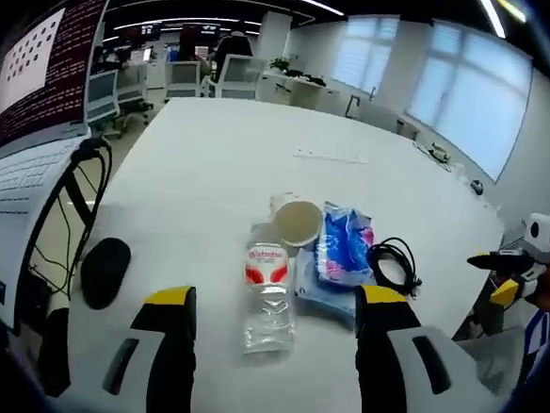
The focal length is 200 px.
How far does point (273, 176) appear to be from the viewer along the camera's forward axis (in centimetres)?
43.6

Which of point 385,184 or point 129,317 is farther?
point 385,184

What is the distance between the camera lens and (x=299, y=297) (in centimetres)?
20.8

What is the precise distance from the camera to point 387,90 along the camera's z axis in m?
2.468

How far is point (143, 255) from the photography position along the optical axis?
0.227 m

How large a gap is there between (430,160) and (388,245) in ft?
4.039

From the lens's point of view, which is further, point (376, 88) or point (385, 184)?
point (376, 88)

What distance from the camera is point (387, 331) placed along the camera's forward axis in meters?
0.054

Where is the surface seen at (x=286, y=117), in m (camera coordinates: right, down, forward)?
(0.052, -0.394, 0.821)

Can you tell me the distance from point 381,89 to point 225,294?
362.8 centimetres

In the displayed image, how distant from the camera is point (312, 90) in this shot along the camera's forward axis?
306.1cm

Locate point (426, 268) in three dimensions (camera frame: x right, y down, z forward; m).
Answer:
(0.316, 0.132, 0.314)

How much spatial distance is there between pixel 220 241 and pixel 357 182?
0.395 metres

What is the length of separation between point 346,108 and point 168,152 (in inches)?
140.24

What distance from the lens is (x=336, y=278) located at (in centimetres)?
23.7

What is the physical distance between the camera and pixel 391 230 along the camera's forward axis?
1.256ft

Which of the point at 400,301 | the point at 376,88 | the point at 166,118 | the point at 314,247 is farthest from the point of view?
the point at 376,88
